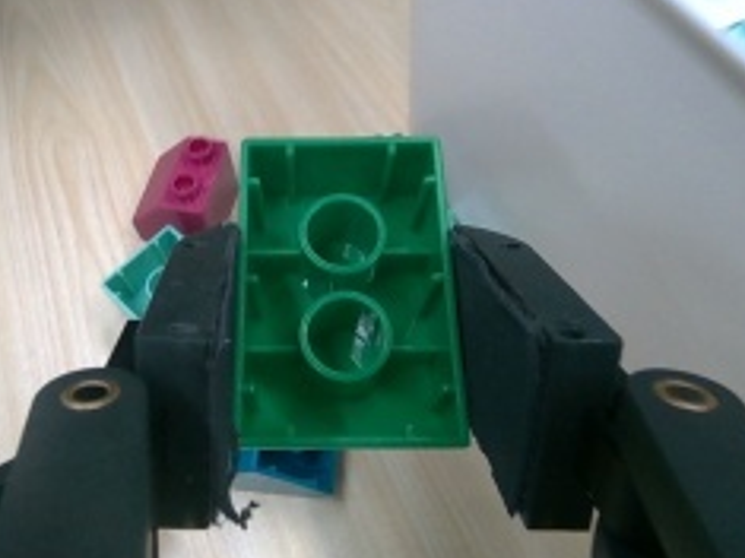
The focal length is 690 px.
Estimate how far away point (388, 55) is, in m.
0.30
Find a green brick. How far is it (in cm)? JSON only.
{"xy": [347, 385], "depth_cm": 9.5}
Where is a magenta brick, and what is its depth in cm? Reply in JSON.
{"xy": [188, 194], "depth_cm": 23.6}
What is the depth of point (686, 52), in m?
0.10
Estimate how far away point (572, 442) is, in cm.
7.4
